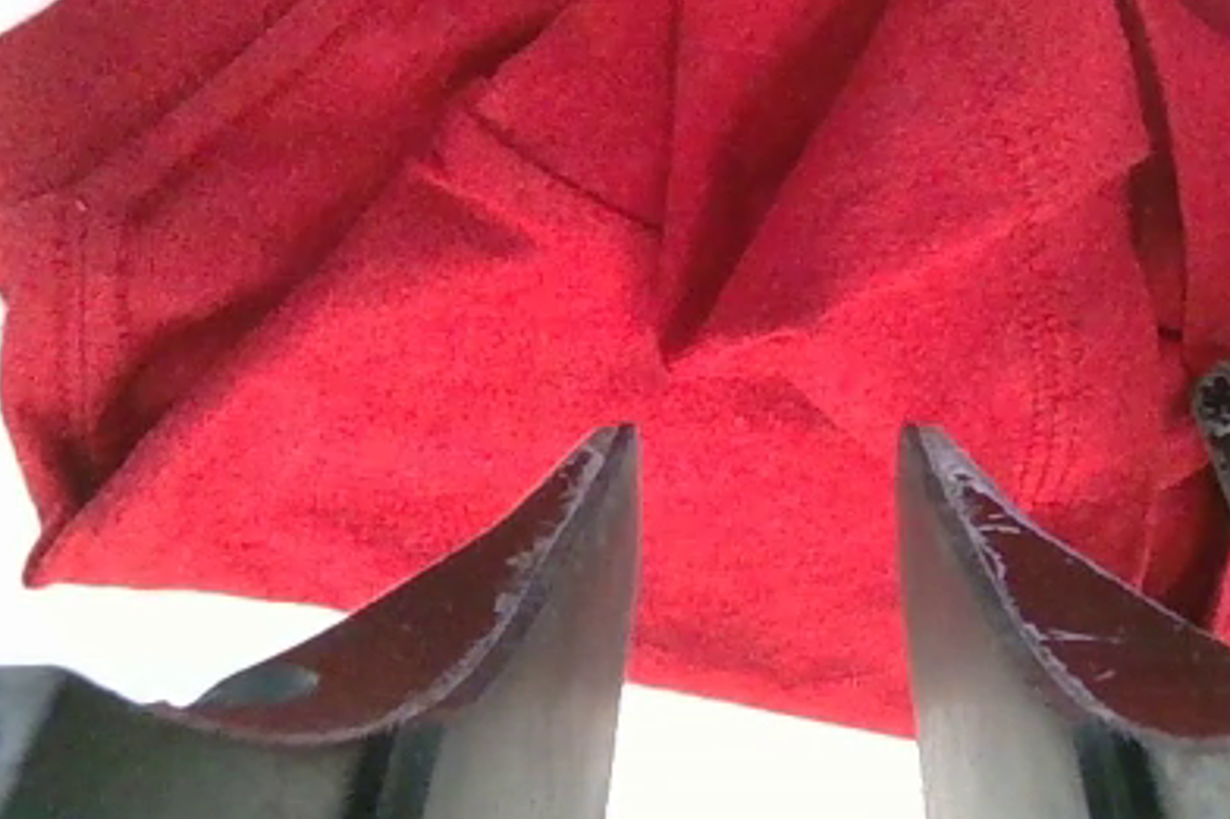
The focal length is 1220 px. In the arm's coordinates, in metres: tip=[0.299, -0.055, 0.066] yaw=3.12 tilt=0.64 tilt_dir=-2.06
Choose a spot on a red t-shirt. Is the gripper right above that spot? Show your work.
Red t-shirt: pixel (864, 20)
Spot straight below the gripper: (686, 351)
Gap right in the image ~ 0.032 m
Gap up in the image ~ 0.045 m
Image right, in the arm's axes = (cos(yaw), sin(yaw)) = (cos(3.12), sin(3.12)) = (-1.000, 0.022)
Image up, in the arm's axes = (-sin(yaw), cos(yaw)) = (-0.022, -1.000)
Move = gap right * image right + gap up * image up = 0.032 * (-1.000, 0.022) + 0.045 * (-0.022, -1.000) = (-0.033, -0.044) m
Goal = tip + move = (0.299, -0.055) + (-0.033, -0.044) = (0.266, -0.099) m
Length of the move = sqrt((-0.033)**2 + (-0.044)**2) = 0.055 m
Lined up (within 0.02 m)? 0.055 >= 0.02, so no
